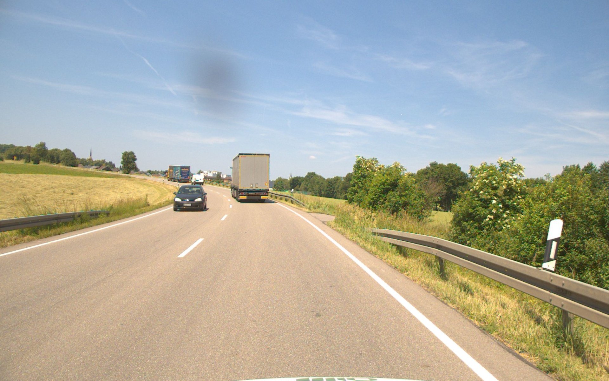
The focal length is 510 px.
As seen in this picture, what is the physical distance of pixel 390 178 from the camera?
30829mm

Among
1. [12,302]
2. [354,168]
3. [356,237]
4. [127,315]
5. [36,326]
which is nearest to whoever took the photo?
[36,326]

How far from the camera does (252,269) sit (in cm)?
956

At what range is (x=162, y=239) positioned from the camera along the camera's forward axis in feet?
48.2

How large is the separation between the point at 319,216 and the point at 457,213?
7931 mm

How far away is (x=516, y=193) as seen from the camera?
62.5 feet

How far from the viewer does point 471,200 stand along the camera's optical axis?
19148 millimetres

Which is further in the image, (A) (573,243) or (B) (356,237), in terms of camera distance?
(B) (356,237)

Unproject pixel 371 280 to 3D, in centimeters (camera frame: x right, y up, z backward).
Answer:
(103, -147, -849)

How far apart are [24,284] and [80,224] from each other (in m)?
11.0

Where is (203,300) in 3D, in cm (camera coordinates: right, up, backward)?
(-144, -146, -694)

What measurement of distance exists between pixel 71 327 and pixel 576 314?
5.29 metres

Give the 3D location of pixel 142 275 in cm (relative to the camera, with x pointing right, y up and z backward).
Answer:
(-292, -146, -892)

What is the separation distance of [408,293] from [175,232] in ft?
36.4

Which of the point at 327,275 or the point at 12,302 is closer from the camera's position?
the point at 12,302

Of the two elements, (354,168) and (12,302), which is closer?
(12,302)

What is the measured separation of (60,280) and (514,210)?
562 inches

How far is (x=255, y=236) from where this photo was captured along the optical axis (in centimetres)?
1596

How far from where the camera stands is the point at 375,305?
265 inches

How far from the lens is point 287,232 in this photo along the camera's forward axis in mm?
17132

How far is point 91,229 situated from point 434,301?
563 inches

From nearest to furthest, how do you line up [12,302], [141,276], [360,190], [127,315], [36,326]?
1. [36,326]
2. [127,315]
3. [12,302]
4. [141,276]
5. [360,190]

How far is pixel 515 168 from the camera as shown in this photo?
19.6m
